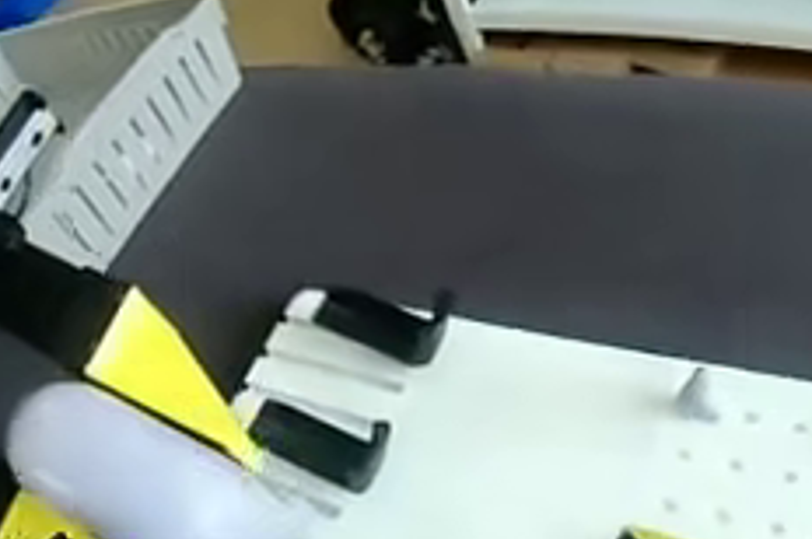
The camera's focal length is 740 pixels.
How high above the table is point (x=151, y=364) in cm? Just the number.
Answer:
16.1
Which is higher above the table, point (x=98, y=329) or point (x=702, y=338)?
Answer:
point (x=98, y=329)
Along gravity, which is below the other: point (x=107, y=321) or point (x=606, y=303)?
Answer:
point (x=606, y=303)
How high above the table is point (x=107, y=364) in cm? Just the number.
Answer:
16.8
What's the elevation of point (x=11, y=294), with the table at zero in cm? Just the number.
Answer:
17.4
